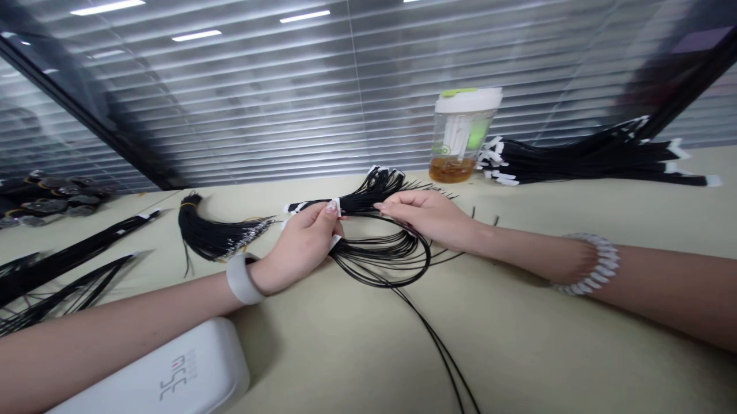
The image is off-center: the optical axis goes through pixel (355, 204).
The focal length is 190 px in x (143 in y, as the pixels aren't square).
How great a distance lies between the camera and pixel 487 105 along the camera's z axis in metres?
0.260

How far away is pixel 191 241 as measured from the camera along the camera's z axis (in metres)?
0.294

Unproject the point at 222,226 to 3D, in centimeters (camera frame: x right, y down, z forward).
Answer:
(-21.9, 4.8, 31.1)

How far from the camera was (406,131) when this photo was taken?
50.5 cm

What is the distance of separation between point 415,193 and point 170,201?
54.3 cm

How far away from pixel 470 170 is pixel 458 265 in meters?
0.238

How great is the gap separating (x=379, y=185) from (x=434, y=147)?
13.1 cm

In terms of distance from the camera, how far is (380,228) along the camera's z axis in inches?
10.72

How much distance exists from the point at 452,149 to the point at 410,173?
117 mm

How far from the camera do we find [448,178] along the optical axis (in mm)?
358

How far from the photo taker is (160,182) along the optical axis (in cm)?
50.8

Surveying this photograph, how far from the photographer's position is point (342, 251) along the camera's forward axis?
0.205 metres

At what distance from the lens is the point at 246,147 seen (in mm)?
455

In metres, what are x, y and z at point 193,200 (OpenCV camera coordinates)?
(-0.344, -0.014, 0.402)

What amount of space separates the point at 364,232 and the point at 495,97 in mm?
304

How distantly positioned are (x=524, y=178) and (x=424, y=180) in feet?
0.529

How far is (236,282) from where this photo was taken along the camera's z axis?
0.523 ft

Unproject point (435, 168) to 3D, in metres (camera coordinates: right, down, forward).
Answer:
(0.153, -0.094, 0.362)
